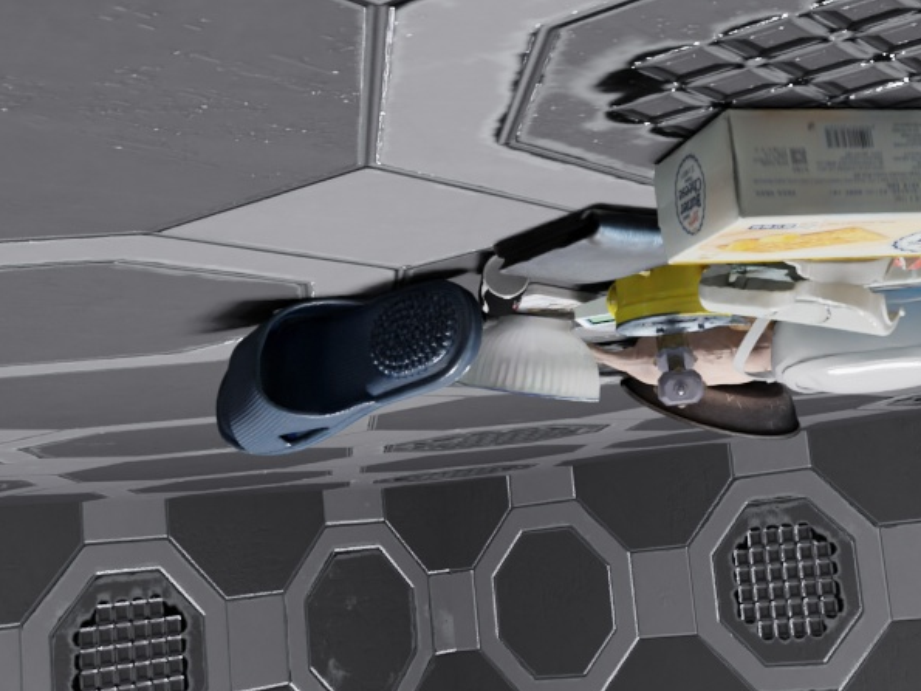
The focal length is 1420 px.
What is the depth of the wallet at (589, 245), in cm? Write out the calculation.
Edge pixels: (498, 269), (658, 224)
True span across the line of sight ≈ 10.6 cm
Span in the image = √((658 − 498)² + (269 − 224)²) = 166 px
Distance from the camera = focal length × true span / span in the image = 1420 × 10.6 / 166 = 90.7 cm
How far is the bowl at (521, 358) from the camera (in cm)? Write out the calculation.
Edge pixels: (460, 378), (599, 398)
True span across the line of sight ≈ 11.4 cm
Span in the image = √((599 − 460)² + (398 − 378)²) = 140 px
Distance from the camera = focal length × true span / span in the image = 1420 × 11.4 / 140 = 115.6 cm
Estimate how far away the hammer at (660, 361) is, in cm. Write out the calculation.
Edge pixels: (591, 355), (745, 334)
True span across the line of sight ≈ 11.7 cm
Span in the image = √((745 − 591)² + (355 − 334)²) = 155 px
Distance from the camera = focal length × true span / span in the image = 1420 × 11.7 / 155 = 107.2 cm
